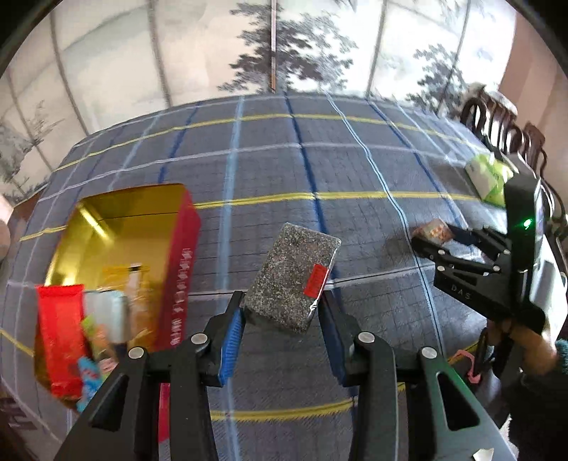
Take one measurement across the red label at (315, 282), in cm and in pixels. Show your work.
True size ≈ 1.7 cm
Edge pixels: (310, 297), (322, 265)
Apparent size = √((322 − 310)² + (297 − 265)²) = 34 px
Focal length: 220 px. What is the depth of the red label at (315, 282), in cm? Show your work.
Distance = focal length × true size ÷ apparent size = 220 × 1.7 ÷ 34 = 11.0 cm
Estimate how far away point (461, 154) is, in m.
0.357
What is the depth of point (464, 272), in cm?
13.7
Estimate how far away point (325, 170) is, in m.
0.279
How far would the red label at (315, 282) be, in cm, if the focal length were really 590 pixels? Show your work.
Distance = focal length × true size ÷ apparent size = 590 × 1.7 ÷ 34 = 29.5 cm
